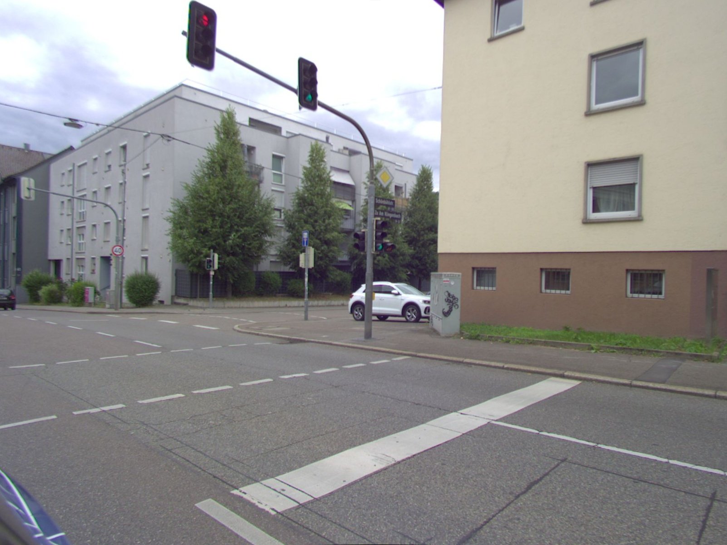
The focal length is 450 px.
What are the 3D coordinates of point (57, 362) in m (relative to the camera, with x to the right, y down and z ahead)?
(-5.83, 1.67, 8.86)

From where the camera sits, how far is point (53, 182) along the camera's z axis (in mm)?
48335

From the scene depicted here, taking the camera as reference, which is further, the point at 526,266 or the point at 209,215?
the point at 209,215

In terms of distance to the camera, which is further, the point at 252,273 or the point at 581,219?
the point at 252,273

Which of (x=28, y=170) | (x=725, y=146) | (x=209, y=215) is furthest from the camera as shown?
(x=28, y=170)

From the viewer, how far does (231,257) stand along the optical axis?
27.9 m

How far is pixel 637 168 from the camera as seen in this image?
446 inches

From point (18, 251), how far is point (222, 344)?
47.6 meters

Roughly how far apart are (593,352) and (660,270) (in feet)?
12.7

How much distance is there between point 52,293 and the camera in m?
38.4

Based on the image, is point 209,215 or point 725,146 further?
point 209,215

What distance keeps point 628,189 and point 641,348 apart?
16.6 feet

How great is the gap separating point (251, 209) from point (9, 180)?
35541 mm

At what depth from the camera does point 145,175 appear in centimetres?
3168

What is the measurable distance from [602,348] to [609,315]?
3170 mm

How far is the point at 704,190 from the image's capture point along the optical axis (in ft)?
34.1

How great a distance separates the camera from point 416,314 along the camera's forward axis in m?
16.7

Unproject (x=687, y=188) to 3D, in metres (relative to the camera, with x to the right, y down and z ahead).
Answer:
(7.76, -1.96, 10.59)

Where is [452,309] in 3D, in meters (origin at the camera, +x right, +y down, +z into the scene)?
(2.36, 0.95, 11.92)

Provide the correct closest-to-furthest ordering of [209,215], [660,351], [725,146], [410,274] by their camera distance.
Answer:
[660,351] → [725,146] → [209,215] → [410,274]

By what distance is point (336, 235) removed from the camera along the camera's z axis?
99.8 ft

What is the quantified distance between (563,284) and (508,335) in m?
3.12

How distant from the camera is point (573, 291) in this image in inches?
489
